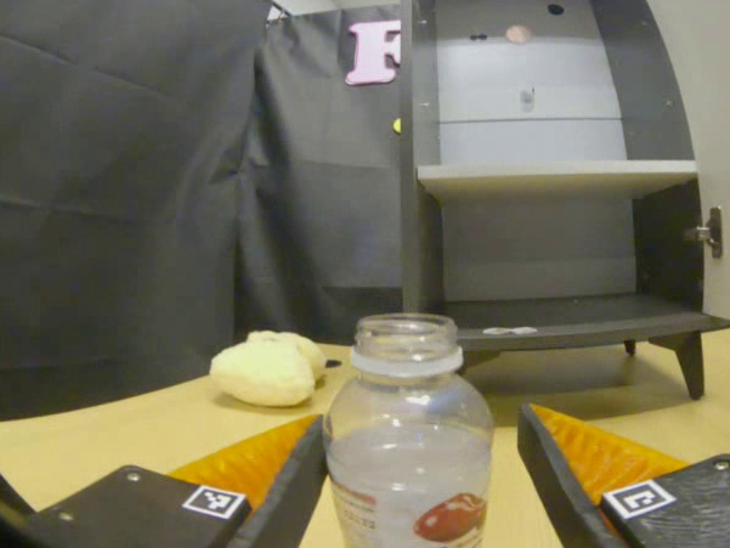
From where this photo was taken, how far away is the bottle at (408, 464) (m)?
0.116
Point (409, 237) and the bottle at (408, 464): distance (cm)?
29.8
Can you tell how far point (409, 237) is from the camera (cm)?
38.9
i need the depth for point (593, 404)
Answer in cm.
43.0
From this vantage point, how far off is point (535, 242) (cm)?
61.6
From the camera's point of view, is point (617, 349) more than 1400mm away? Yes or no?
No.
